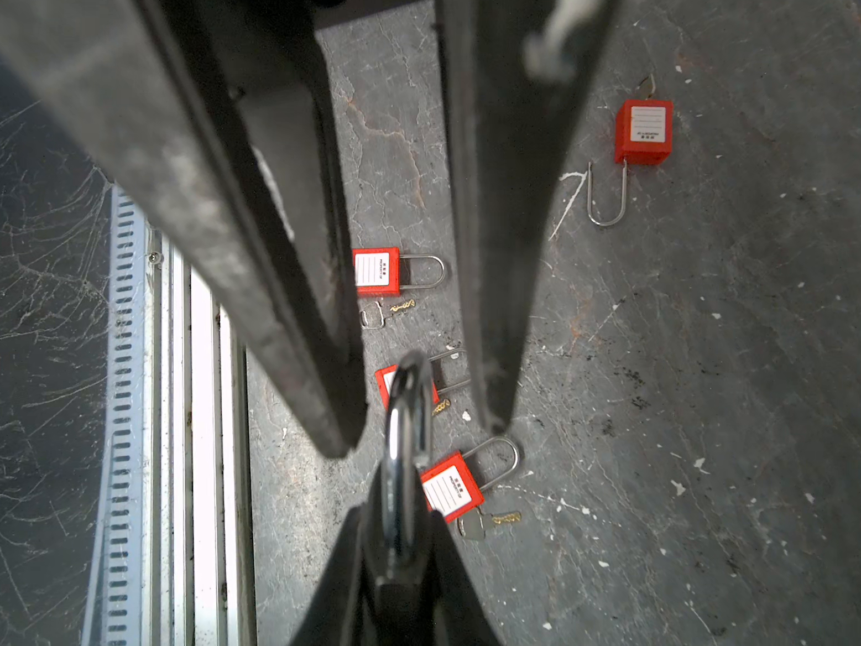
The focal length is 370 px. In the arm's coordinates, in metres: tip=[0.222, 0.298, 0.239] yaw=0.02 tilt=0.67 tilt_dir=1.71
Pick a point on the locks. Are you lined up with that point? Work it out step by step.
Locks: pixel (378, 271)
Going straight down, the gripper lands at: (417, 432)
Gap right in the picture ≈ -0.031 m
Gap up in the picture ≈ 0.129 m
Picture right, in the arm's axes = (cos(yaw), sin(yaw)) = (cos(0.02), sin(0.02)) = (1.000, 0.020)
Picture up, in the arm's axes = (-sin(yaw), cos(yaw)) = (-0.020, 1.000)
Move = gap right · picture right + gap up · picture up = -0.031 · (1.000, 0.020) + 0.129 · (-0.020, 1.000) = (-0.034, 0.128) m
Target = tip + move = (0.222, 0.298) + (-0.034, 0.128) = (0.188, 0.426) m
Distance to move = √((-0.034)² + 0.128²) = 0.132 m
Lined up (within 0.02 m)? 0.132 ≥ 0.02, so no
